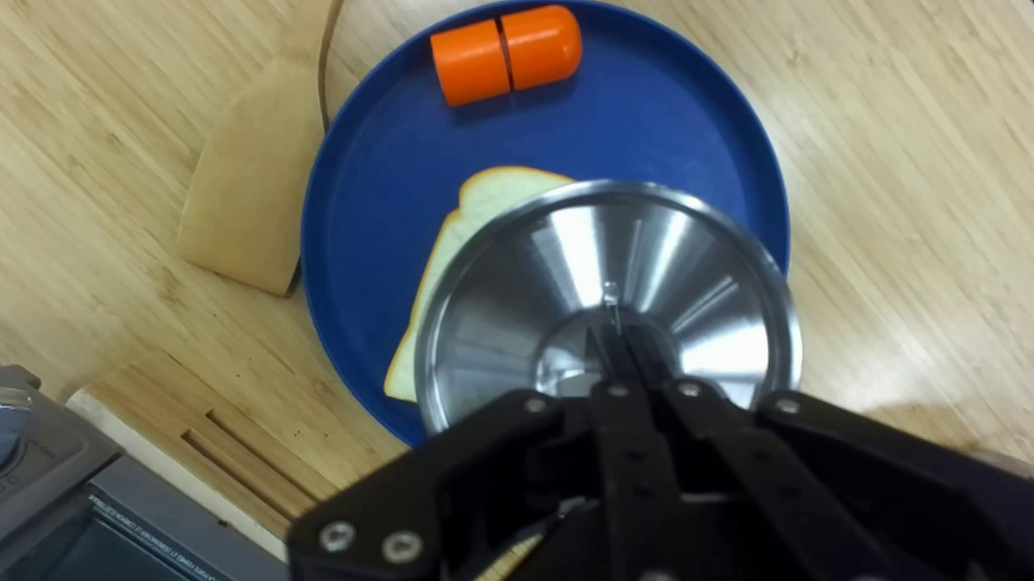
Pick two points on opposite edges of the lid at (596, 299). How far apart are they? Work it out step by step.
Physical span ≈ 11.1 cm
Endpoints: (419, 315), (786, 284)
Span in the image = √((786 - 419)² + (315 - 284)²) = 368 px
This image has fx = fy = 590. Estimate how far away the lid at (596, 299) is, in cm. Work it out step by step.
Depth = focal length · physical span / span in the image = 590 · 11.1 / 368 = 17.8 cm
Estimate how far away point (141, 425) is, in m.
0.276
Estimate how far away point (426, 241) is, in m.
0.317
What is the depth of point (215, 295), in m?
0.323
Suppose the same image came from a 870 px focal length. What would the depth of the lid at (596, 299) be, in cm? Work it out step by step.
Depth = focal length · physical span / span in the image = 870 · 11.1 / 368 = 26.2 cm
